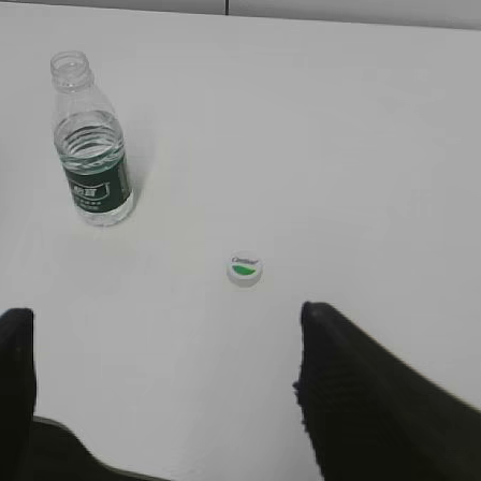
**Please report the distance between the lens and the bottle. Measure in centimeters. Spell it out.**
forty-five centimetres

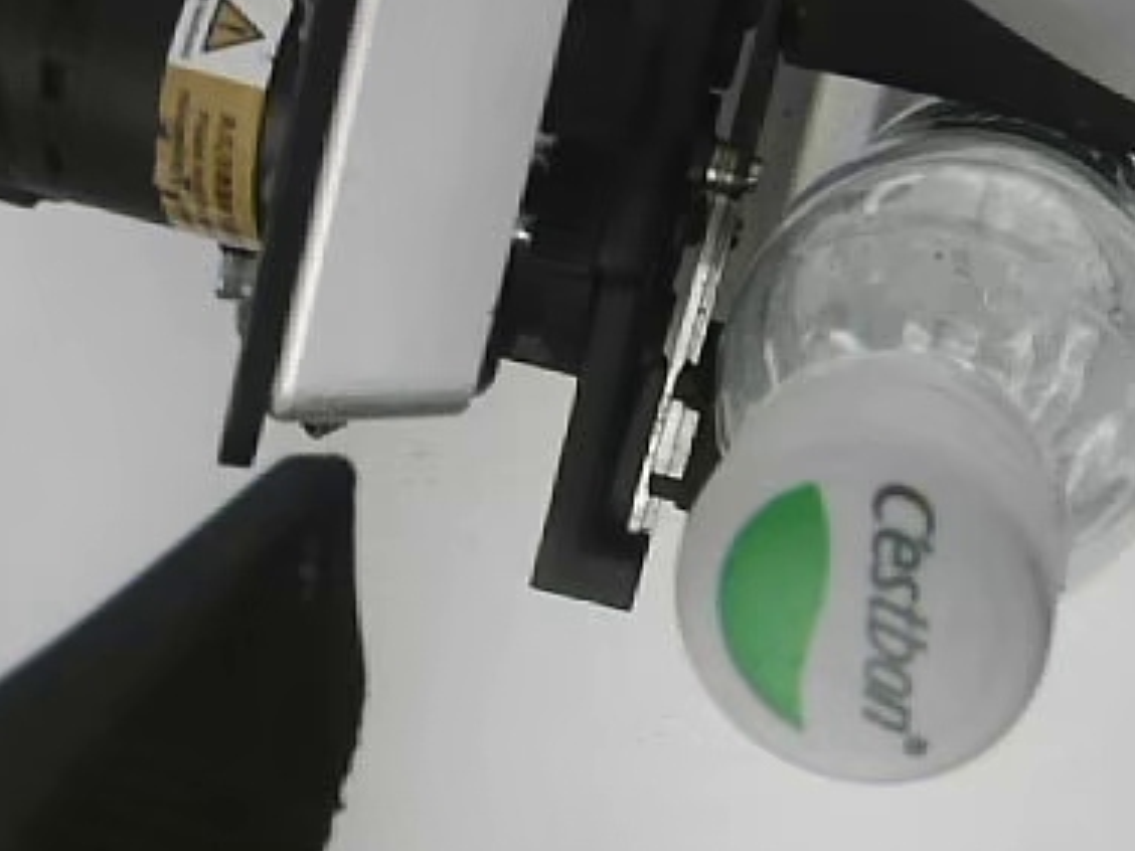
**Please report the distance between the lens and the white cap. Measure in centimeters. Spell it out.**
twelve centimetres

